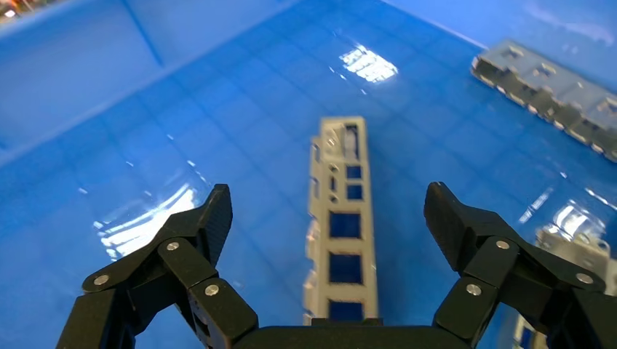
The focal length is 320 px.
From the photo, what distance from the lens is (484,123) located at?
0.643 feet

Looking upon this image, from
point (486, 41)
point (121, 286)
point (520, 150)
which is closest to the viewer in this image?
point (121, 286)

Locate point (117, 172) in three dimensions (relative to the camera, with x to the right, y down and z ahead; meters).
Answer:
(-0.126, -0.004, 0.207)

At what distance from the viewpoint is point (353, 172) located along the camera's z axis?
174 mm

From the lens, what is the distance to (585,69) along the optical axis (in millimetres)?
191

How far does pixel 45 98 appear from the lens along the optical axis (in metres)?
0.212

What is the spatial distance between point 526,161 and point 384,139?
0.264ft

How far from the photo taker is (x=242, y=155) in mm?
204

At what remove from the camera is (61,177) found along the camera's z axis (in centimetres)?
20.9

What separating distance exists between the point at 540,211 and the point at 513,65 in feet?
0.319

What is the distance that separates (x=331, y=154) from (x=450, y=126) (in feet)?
0.267

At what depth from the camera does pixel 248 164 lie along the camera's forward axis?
200 millimetres

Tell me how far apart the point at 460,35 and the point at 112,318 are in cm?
27.0

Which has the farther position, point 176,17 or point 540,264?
point 176,17

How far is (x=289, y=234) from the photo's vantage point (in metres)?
0.173

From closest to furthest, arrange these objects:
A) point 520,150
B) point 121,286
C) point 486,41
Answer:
1. point 121,286
2. point 520,150
3. point 486,41

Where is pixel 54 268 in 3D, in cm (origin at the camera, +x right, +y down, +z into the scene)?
(-14.3, 5.1, 17.6)

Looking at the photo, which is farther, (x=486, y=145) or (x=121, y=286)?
(x=486, y=145)

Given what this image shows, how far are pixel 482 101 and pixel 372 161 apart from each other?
0.280ft

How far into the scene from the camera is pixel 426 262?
0.158 m

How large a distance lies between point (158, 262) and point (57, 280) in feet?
0.376

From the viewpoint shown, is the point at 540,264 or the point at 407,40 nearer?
the point at 540,264

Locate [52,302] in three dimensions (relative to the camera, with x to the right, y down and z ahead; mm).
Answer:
(-136, 66, 167)
